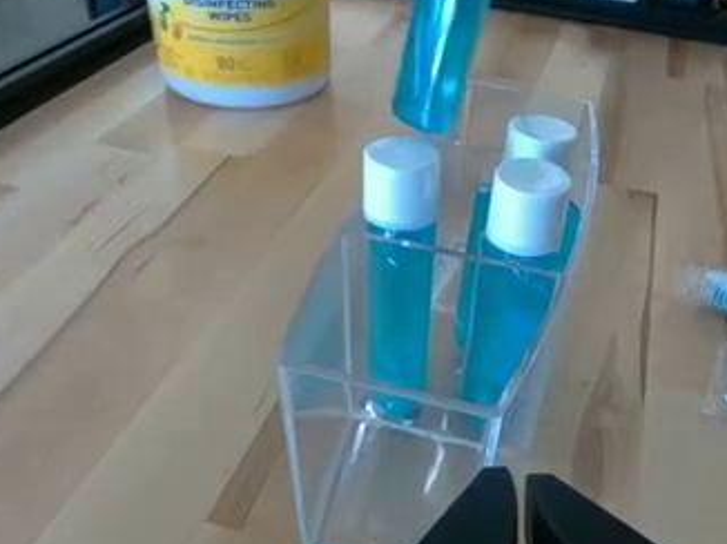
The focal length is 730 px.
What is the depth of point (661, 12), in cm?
59.3
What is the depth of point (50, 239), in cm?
32.4
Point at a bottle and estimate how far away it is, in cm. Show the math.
Location: (237, 14)
Opposite edges: (157, 37), (328, 37)
Size in the image = 328 - 157 = 171 px
Real size ≈ 9.9 cm
Depth = focal length · real size / size in the image = 730 · 9.9 / 171 = 42.3 cm
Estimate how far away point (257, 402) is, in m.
0.262
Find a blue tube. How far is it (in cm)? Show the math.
Location: (460, 30)
Opposite edges: (405, 40), (474, 52)
Size in the image = √((474 - 405)² + (52 - 40)²) = 70 px
Real size ≈ 2.0 cm
Depth = focal length · real size / size in the image = 730 · 2.0 / 70 = 20.9 cm
